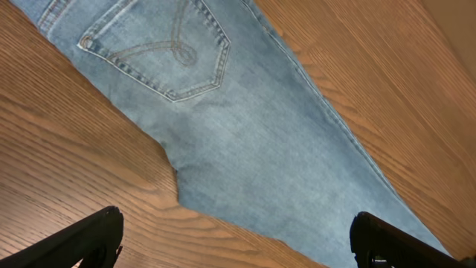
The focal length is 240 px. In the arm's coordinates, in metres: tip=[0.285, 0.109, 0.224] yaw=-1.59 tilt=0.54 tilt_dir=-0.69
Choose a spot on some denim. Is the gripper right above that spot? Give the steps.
Denim: at (189, 62)
Where the gripper would land: (176, 153)
Offset right in the picture ≈ 0.017 m
Offset up in the picture ≈ 0.118 m
Picture right, in the arm's axes = (cos(yaw), sin(yaw)) = (cos(-1.59), sin(-1.59)) = (-0.019, -1.000)
Picture up, in the arm's axes = (-sin(yaw), cos(yaw)) = (1.000, -0.019)
Move = offset right · picture right + offset up · picture up = 0.017 · (-0.019, -1.000) + 0.118 · (1.000, -0.019) = (0.118, -0.019) m
New position = tip + move = (0.285, 0.109) + (0.118, -0.019) = (0.403, 0.090) m
Distance to move = √(0.118² + (-0.019)²) = 0.120 m
Lined up (within 0.02 m)? 0.120 ≥ 0.02, so no
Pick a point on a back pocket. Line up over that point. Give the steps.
Back pocket: at (159, 38)
Where the gripper would land: (176, 153)
Offset right in the picture ≈ -0.021 m
Offset up in the picture ≈ 0.145 m
Picture right, in the arm's axes = (cos(yaw), sin(yaw)) = (cos(-1.59), sin(-1.59)) = (-0.019, -1.000)
Picture up, in the arm's axes = (-sin(yaw), cos(yaw)) = (1.000, -0.019)
Move = offset right · picture right + offset up · picture up = -0.021 · (-0.019, -1.000) + 0.145 · (1.000, -0.019) = (0.145, 0.018) m
New position = tip + move = (0.285, 0.109) + (0.145, 0.018) = (0.430, 0.127) m
Distance to move = √(0.145² + 0.018²) = 0.146 m
Lined up before the move (within 0.02 m)? 0.146 ≥ 0.02, so no
